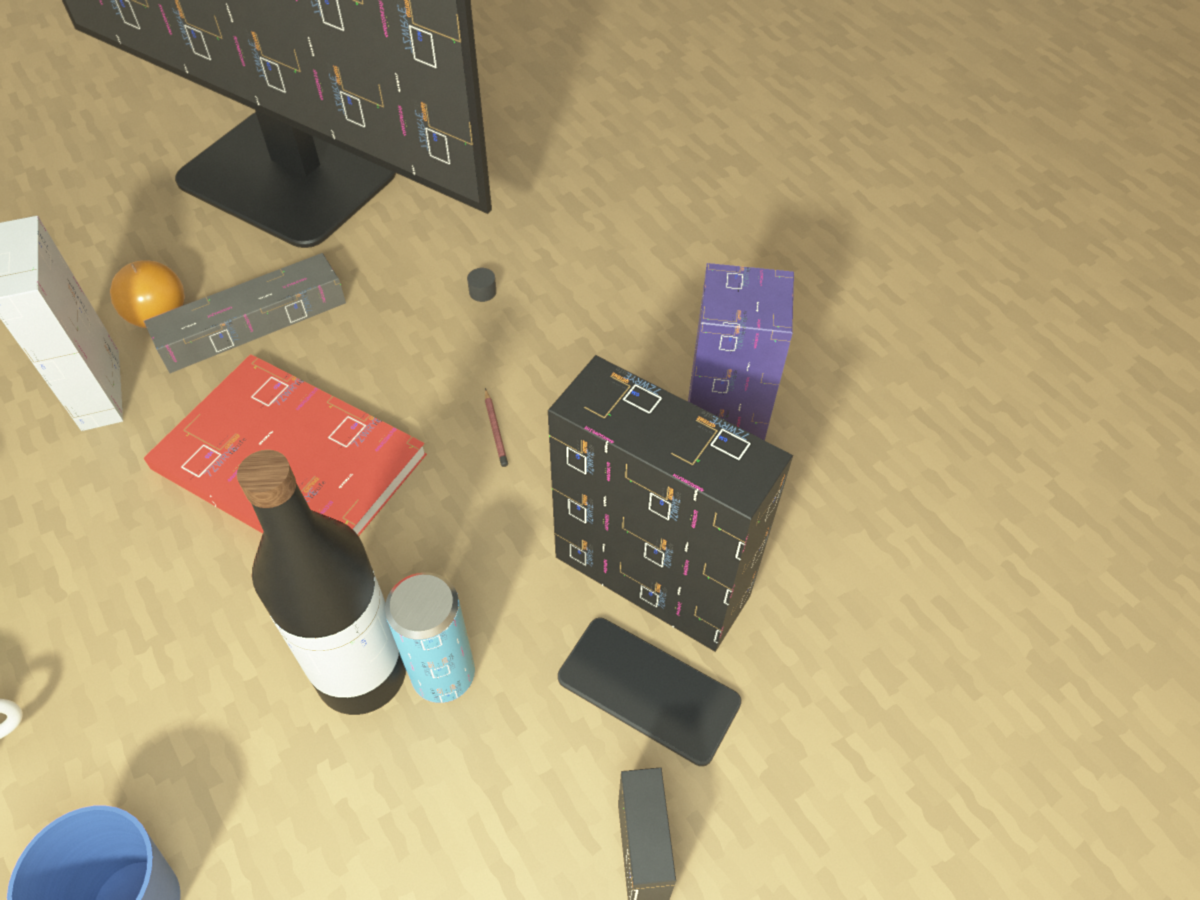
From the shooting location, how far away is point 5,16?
135.3 cm

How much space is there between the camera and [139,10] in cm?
107.9

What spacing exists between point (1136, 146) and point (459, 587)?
0.999m

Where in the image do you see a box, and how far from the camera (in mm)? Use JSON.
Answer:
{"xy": [742, 344], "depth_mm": 789}

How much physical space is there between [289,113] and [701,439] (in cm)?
66.1

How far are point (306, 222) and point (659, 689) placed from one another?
66.7 centimetres

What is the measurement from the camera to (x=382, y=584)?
2.837ft

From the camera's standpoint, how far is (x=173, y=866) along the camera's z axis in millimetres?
730

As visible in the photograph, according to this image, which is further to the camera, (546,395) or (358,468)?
(546,395)

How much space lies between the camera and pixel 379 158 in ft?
3.396

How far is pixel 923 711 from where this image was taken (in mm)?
804

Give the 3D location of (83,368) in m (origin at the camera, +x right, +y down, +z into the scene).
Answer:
(-0.469, -0.074, 0.893)

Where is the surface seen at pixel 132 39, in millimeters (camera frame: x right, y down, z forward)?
(-537, -471, 1128)

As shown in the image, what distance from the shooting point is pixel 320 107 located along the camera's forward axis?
102.7cm

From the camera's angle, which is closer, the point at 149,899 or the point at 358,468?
the point at 149,899

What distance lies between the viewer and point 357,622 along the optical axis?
26.93 inches

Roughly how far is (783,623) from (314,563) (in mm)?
413
